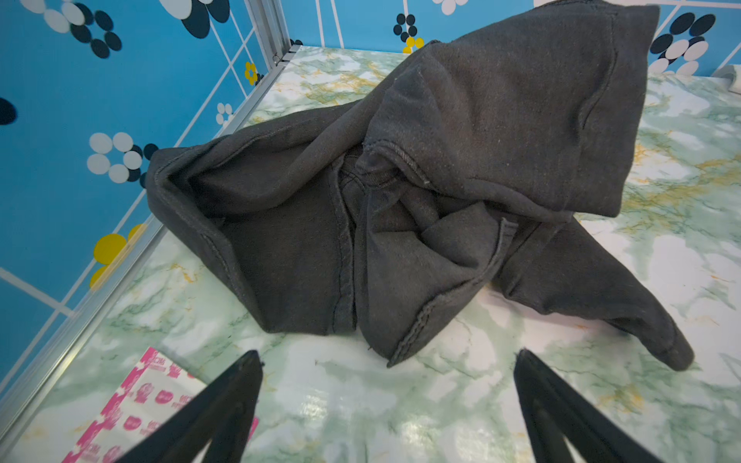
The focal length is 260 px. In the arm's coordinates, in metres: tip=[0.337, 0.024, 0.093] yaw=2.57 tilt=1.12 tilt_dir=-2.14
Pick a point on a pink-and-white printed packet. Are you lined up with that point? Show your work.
Pink-and-white printed packet: at (148, 400)
Going straight down, the gripper lands at: (381, 393)
Error right in the image ≈ -0.142 m
Error up in the image ≈ -0.003 m
Image right, in the arm's axes = (cos(yaw), sin(yaw)) = (cos(2.57), sin(2.57)) = (-0.841, 0.541)
Image up, in the arm's axes = (-sin(yaw), cos(yaw)) = (-0.541, -0.841)
Move = error right × image right + error up × image up = -0.142 × (-0.841, 0.541) + (-0.003) × (-0.541, -0.841) = (0.121, -0.074) m
New position = tip + move = (0.337, 0.024) + (0.121, -0.074) = (0.458, -0.050) m
Distance to move = √(0.121² + (-0.074)²) = 0.142 m
Lined up (within 0.02 m)? 0.142 ≥ 0.02, so no
